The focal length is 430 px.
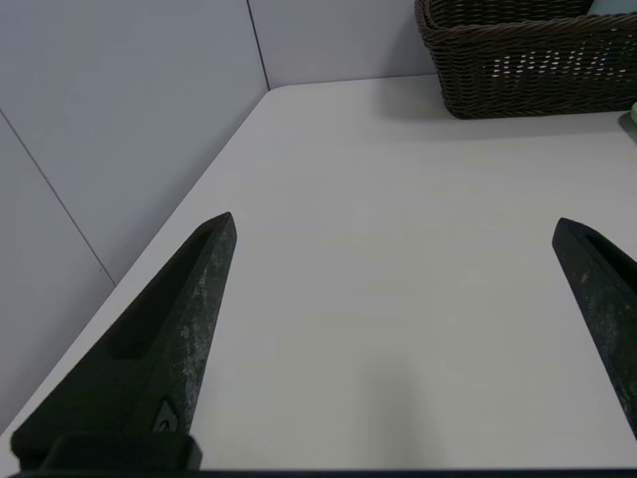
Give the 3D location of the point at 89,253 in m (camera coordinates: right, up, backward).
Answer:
(-0.164, -0.010, -0.326)

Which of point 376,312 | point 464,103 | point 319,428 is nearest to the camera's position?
point 319,428

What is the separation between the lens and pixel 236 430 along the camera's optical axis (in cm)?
21.5

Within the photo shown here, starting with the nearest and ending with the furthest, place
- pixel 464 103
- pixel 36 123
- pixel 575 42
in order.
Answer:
pixel 36 123 → pixel 575 42 → pixel 464 103

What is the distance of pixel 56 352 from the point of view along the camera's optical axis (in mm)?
295

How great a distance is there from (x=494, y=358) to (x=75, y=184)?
0.969 ft

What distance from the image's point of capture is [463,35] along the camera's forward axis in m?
0.371

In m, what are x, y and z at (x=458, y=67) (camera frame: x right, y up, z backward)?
(0.136, 0.166, -0.403)

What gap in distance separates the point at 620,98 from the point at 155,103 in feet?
1.480

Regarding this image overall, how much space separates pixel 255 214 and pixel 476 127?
24.6 cm

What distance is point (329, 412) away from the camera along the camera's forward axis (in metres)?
0.213

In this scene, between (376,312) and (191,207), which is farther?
(191,207)

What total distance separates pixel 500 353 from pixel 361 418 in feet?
0.266

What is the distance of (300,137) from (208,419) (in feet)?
1.092

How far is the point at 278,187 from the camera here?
0.403 metres

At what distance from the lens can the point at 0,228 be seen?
26.1cm

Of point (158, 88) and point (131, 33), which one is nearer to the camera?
point (131, 33)

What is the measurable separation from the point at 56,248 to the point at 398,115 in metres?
0.361

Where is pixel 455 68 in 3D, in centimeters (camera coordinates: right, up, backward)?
(13.5, 16.7, -40.7)

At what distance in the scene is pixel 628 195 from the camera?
304 mm

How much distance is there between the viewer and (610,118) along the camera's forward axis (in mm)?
405

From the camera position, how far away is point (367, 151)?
43.3 cm

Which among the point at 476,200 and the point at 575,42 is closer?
the point at 476,200
